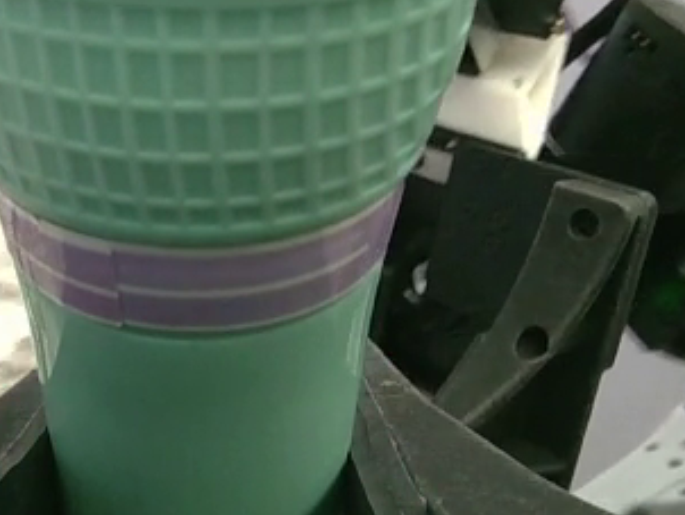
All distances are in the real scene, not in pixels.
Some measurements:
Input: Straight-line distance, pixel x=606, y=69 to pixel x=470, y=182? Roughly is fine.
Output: approximately 8 cm
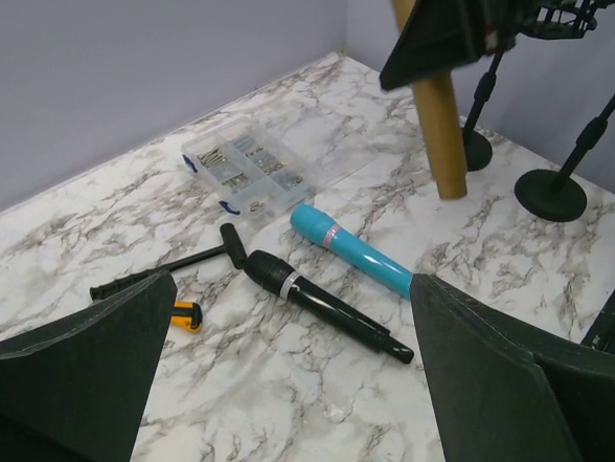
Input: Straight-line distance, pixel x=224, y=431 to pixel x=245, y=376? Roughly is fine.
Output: approximately 6 cm
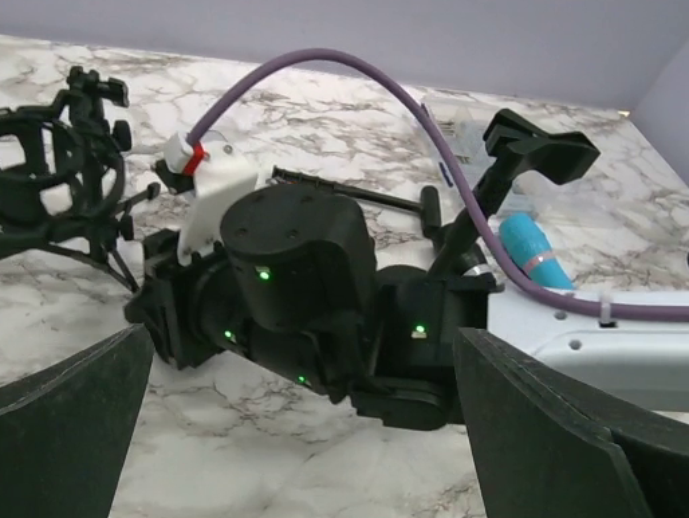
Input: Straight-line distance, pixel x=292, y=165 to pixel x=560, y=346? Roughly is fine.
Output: approximately 44 cm
